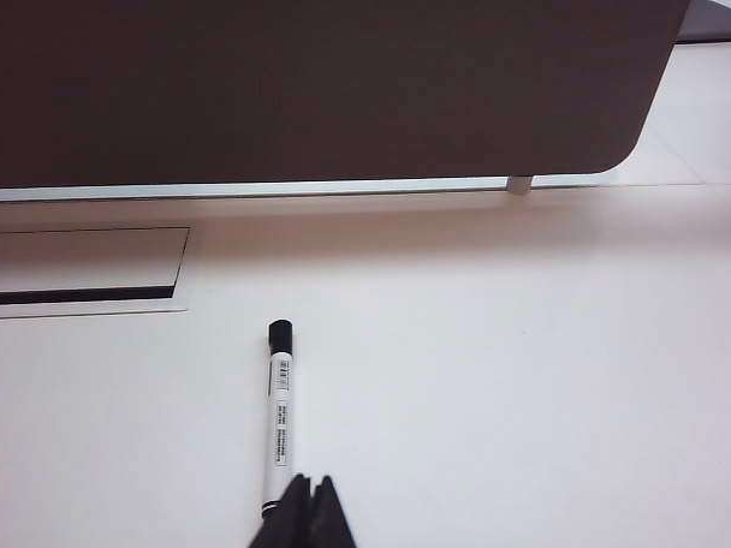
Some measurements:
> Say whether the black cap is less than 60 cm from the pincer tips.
yes
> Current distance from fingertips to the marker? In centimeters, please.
23.1 cm
